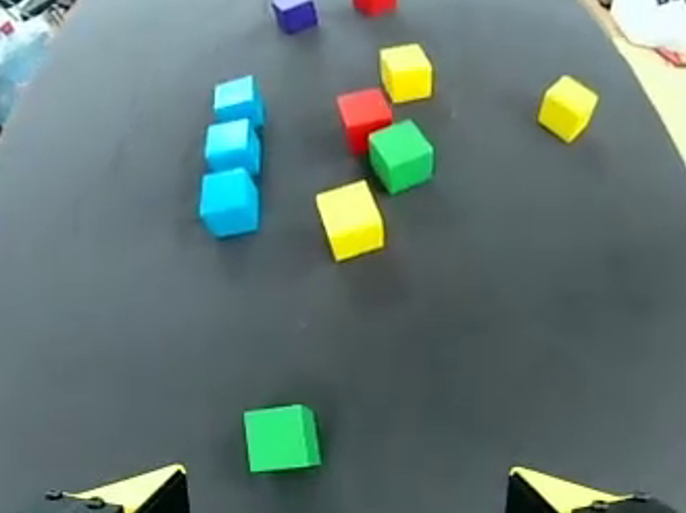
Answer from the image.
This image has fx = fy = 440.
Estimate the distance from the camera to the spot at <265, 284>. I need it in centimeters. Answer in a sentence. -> The distance from the camera to the spot at <265, 284> is 26.9 centimetres.
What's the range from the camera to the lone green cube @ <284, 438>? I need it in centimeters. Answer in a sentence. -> From the lens, the lone green cube @ <284, 438> is about 20.0 centimetres away.
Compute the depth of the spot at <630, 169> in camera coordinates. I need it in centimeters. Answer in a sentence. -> From the viewpoint of this photo, the spot at <630, 169> is 27.3 centimetres away.
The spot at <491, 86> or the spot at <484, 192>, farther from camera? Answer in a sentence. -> Of the spot at <491, 86> and the spot at <484, 192>, the more remote from the camera is the spot at <491, 86>.
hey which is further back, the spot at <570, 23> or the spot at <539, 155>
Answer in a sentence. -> Between the spot at <570, 23> and the spot at <539, 155>, the more distant from the lens is the spot at <570, 23>.
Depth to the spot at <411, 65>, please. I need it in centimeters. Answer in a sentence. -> Measured from the camera, the spot at <411, 65> is 29.6 centimetres away.
